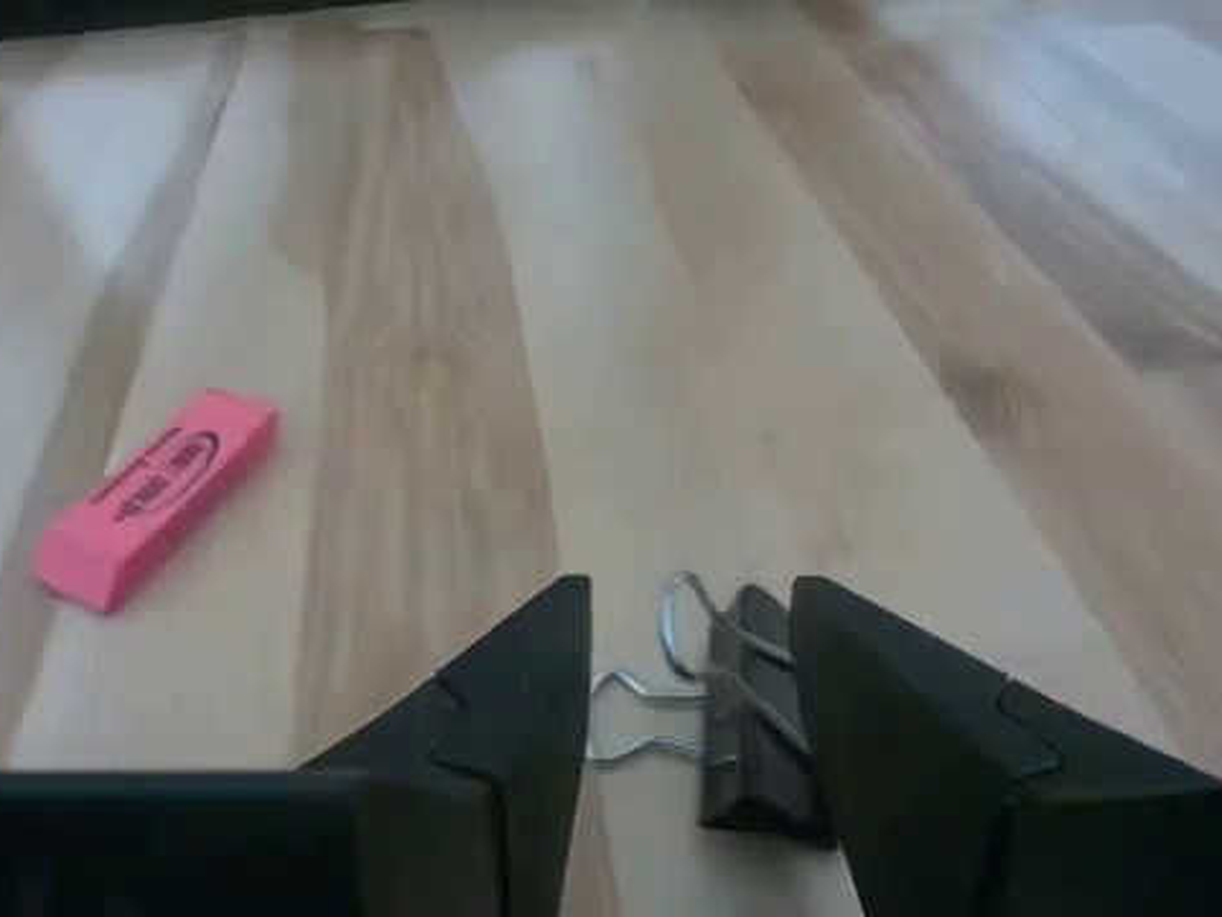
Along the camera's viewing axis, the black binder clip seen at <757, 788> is 11 centimeters out.
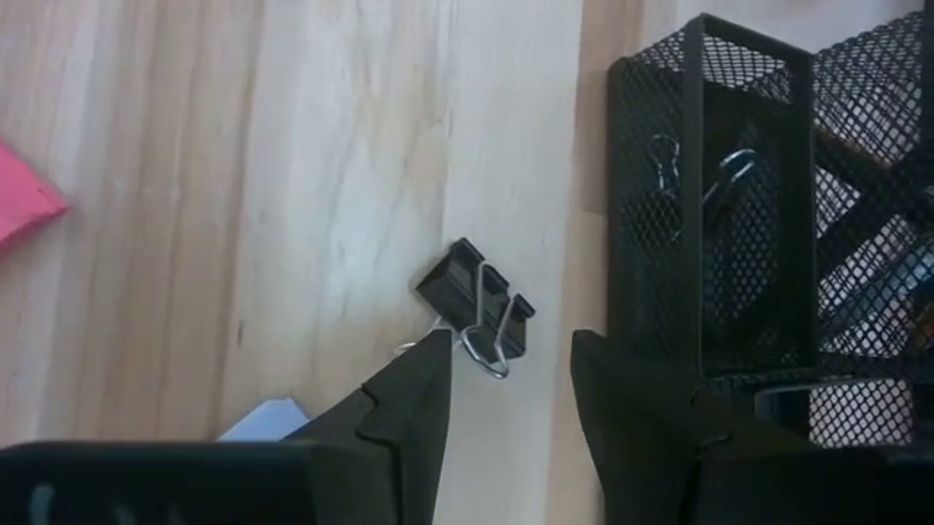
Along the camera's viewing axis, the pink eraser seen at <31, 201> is 10 centimeters out.
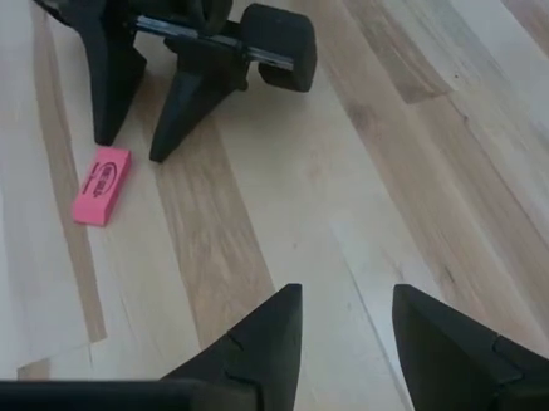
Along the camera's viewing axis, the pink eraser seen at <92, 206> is 23 centimeters out.
